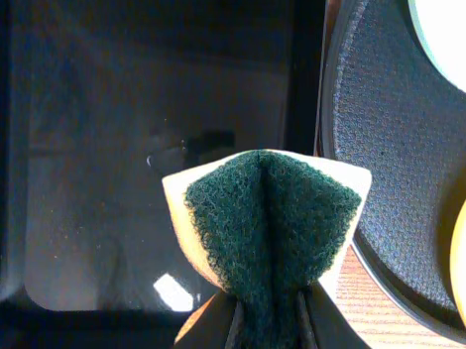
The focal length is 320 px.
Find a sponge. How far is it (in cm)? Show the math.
Position in the image: (266, 204)
Endpoints: (243, 308), (272, 150)
Size in pixels = sqrt((272 - 243)^2 + (308 - 150)^2) = 161 px
Physical size ≈ 4.1 cm
Depth = focal length * physical size / size in pixels = 320 * 4.1 / 161 = 8.1 cm
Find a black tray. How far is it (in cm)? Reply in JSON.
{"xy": [405, 127], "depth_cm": 23.6}
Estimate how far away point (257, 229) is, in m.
0.083
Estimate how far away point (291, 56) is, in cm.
21.8
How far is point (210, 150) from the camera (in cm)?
21.3
